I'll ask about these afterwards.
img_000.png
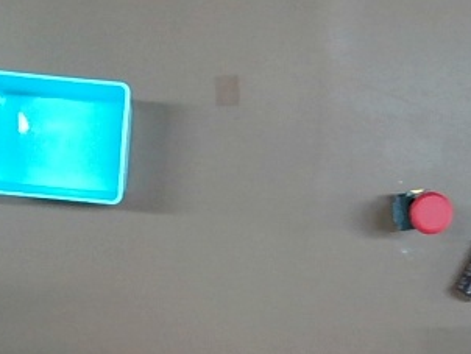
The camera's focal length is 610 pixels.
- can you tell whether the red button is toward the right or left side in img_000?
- right
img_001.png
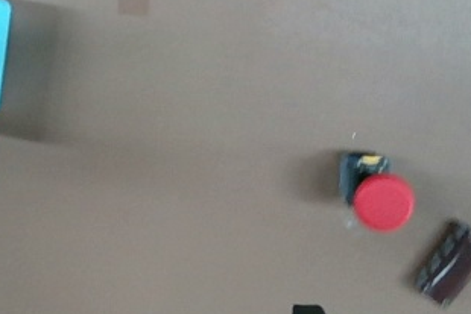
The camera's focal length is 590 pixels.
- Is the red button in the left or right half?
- right
